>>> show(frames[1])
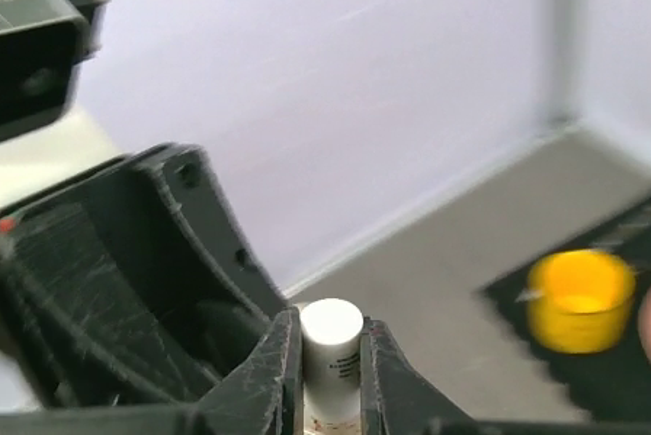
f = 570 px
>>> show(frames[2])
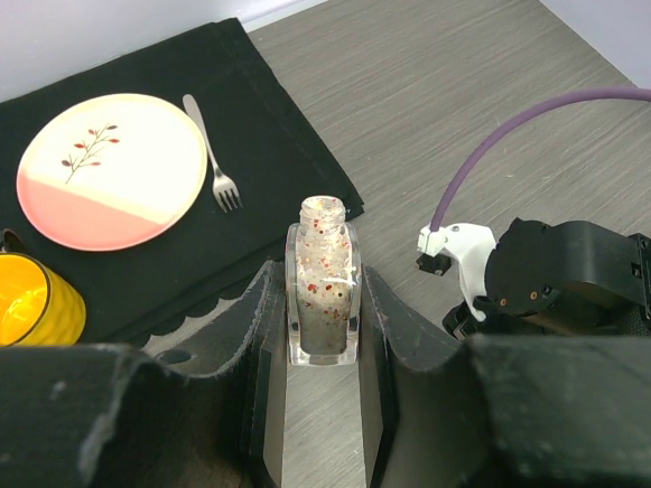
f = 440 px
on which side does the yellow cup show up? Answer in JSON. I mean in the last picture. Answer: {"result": "left"}
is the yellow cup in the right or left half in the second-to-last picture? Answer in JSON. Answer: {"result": "right"}
